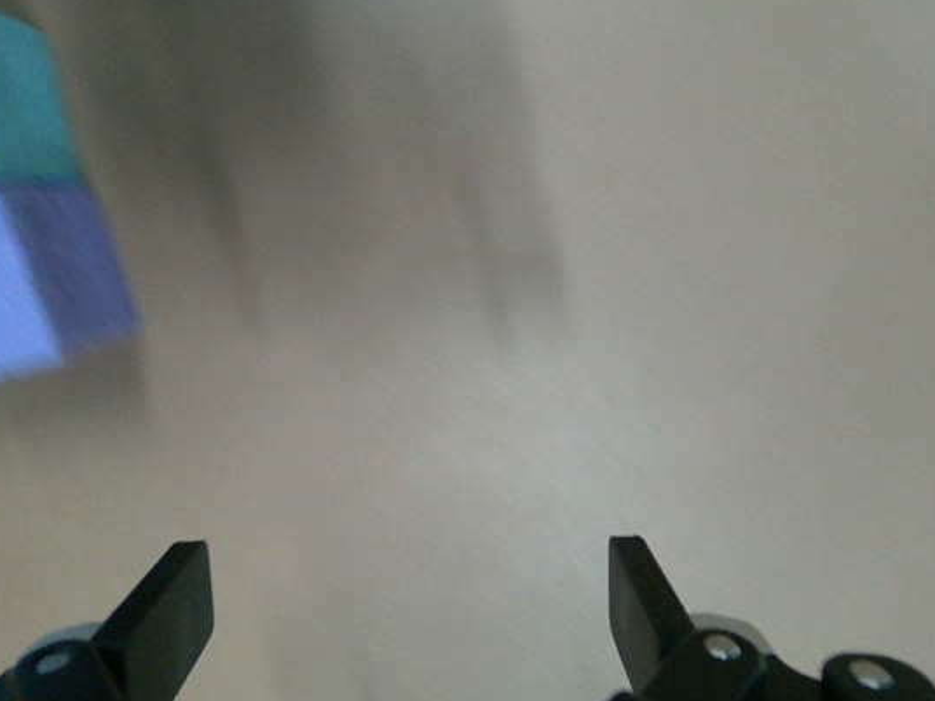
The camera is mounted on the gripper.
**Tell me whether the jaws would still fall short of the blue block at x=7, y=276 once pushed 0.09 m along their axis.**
no

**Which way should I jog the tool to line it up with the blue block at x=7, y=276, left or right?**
left

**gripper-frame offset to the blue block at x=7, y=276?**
0.124 m to the left, 0.062 m up and 0.047 m forward

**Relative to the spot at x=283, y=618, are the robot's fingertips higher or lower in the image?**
higher

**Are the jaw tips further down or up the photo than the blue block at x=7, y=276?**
down

